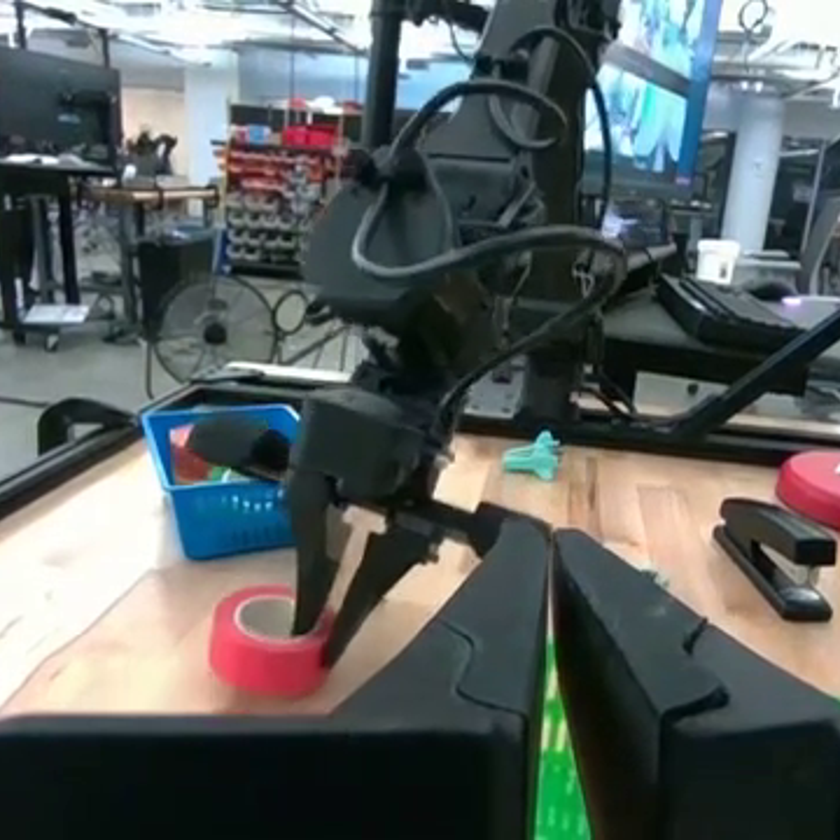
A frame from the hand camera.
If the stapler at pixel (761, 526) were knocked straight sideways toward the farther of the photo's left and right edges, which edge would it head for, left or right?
left

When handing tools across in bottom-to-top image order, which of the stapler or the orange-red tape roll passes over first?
the orange-red tape roll

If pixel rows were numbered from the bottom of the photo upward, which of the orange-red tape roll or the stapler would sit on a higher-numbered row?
the stapler

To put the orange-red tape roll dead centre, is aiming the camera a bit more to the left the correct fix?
yes

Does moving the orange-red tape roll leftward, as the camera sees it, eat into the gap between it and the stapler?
no

